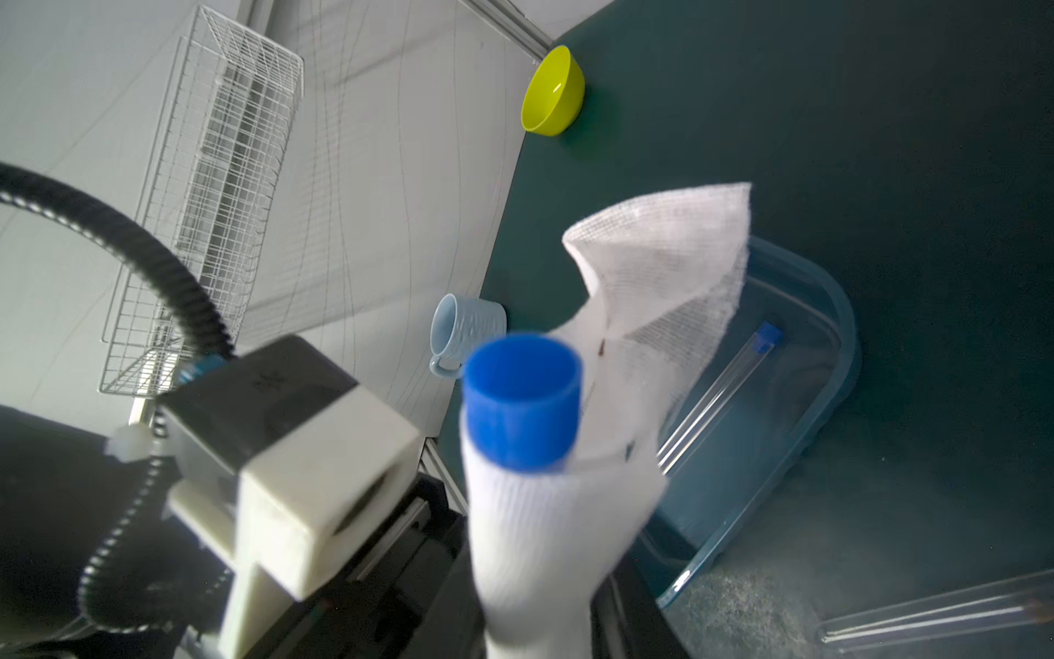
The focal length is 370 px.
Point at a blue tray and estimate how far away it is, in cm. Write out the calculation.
Location: (733, 465)
Opposite edges: (671, 602), (821, 269)
Apparent size = √((821 - 671)² + (602 - 269)²) = 365 px
Actual size ≈ 24.2 cm
Distance = focal length × actual size / apparent size = 370 × 24.2 / 365 = 24.5 cm
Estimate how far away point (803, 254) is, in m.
0.27
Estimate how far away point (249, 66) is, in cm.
46.0
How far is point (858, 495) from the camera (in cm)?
21.5
